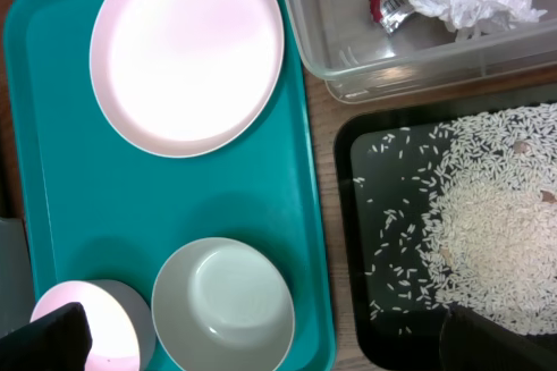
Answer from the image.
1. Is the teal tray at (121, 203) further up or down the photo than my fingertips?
up
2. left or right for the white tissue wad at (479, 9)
right
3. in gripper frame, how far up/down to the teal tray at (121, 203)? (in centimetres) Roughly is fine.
down 9 cm
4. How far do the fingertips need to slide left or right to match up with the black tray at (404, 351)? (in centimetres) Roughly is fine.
right 11 cm
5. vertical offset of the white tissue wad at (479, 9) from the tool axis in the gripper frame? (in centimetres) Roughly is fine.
up 8 cm
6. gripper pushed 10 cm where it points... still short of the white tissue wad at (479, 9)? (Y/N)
Y
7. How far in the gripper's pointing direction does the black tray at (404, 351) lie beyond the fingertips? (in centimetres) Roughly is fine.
14 cm
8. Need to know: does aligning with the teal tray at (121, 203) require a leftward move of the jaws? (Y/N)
Y
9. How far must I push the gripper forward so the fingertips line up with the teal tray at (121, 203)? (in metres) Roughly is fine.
0.25 m
